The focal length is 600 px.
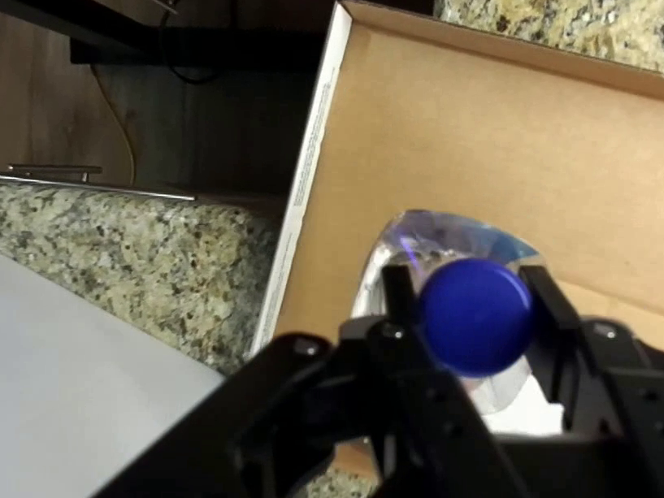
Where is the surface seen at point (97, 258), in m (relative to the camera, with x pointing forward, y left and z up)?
(0.499, 0.191, -0.008)

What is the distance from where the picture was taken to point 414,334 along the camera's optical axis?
126 millimetres

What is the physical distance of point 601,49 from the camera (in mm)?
417

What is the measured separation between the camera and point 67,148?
56.19 inches

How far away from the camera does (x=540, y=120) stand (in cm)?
42.7

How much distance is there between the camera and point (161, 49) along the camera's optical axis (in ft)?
4.057

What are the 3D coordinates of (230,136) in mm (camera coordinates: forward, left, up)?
(1357, 227, 253)

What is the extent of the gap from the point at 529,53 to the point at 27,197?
0.408 metres

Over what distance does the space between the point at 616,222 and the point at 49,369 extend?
39.8 centimetres

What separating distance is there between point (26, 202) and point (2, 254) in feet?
0.159

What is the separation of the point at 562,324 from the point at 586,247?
0.331 m

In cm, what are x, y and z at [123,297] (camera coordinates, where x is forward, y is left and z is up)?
(49.9, 17.0, -4.0)

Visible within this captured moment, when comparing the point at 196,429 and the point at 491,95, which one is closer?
the point at 196,429

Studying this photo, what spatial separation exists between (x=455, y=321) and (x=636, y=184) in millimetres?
340

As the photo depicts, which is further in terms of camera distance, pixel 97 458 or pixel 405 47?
pixel 405 47

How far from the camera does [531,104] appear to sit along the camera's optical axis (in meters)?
0.426

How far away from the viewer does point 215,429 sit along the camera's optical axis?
97 mm

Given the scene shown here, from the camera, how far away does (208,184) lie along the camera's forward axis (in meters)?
1.381

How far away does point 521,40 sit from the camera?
38.7 centimetres

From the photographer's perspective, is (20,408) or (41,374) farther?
(41,374)

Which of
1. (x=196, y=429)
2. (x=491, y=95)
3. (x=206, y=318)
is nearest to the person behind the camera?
(x=196, y=429)

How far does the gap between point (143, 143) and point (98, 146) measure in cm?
11.0

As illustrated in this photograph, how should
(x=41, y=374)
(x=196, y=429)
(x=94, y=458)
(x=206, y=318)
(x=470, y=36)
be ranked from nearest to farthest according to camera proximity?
1. (x=196, y=429)
2. (x=94, y=458)
3. (x=41, y=374)
4. (x=470, y=36)
5. (x=206, y=318)
